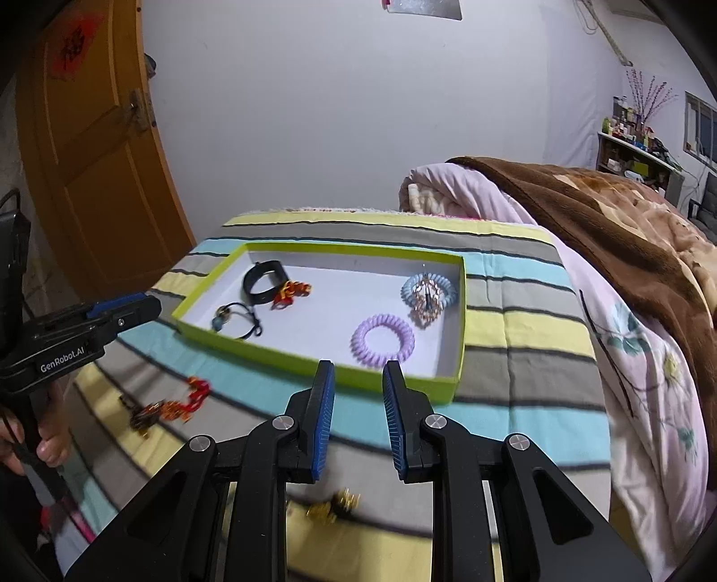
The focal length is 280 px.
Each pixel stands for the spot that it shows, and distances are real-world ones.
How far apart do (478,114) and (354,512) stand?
1607mm

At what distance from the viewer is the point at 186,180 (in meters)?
1.092

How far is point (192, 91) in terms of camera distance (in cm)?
80.8

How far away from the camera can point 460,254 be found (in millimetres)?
325

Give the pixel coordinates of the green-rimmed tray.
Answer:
[406, 384]

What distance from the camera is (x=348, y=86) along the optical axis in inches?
37.78

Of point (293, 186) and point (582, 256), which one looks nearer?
point (582, 256)

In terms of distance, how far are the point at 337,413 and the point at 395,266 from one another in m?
0.173

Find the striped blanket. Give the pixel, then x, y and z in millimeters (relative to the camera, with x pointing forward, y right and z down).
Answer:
(529, 331), at (216, 158, 29)

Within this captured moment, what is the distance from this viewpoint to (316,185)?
1255 mm

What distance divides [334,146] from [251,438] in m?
1.318

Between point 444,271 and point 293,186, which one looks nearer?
point 444,271

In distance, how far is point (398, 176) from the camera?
1.288m

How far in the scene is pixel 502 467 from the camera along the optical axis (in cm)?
6.2

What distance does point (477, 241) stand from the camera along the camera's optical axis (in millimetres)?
342

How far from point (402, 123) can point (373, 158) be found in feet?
0.764

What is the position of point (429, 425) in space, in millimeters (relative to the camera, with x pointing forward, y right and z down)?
(75, 22, 38)

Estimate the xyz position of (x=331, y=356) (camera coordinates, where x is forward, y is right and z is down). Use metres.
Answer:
(0.232, -0.021, 0.047)
